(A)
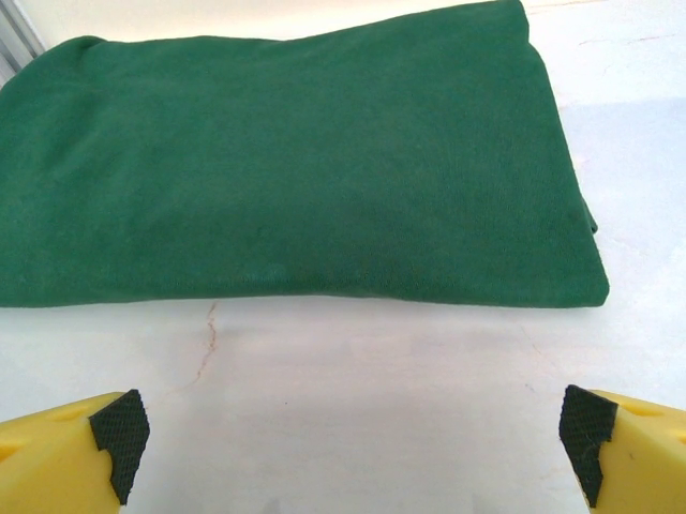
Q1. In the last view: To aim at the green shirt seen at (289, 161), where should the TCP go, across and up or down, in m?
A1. Left 0.03 m / up 0.02 m.

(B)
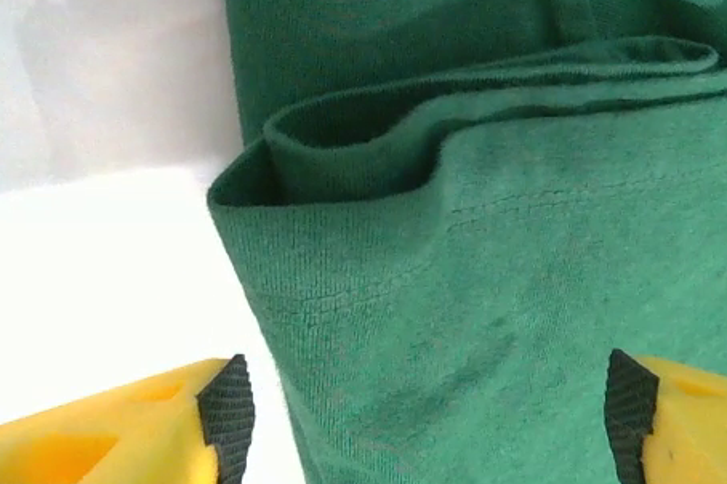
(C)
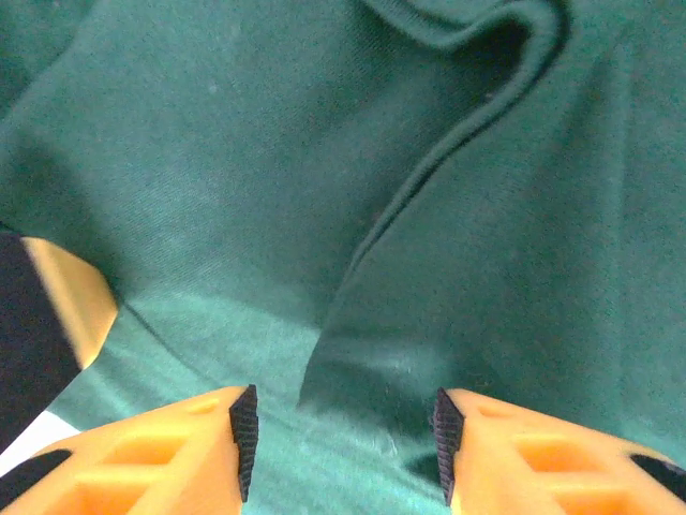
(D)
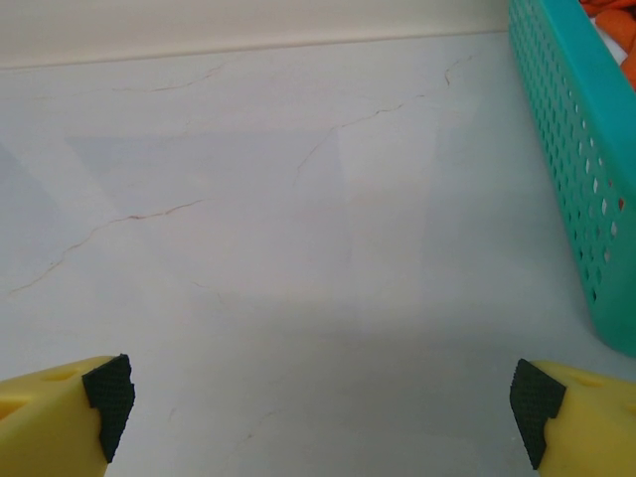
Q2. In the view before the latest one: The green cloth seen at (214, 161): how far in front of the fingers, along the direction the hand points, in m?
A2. 0.04 m.

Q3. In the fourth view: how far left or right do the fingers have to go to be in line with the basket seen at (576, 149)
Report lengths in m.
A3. Right 0.11 m.

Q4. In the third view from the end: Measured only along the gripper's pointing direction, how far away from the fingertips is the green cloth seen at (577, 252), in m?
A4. 0.04 m.

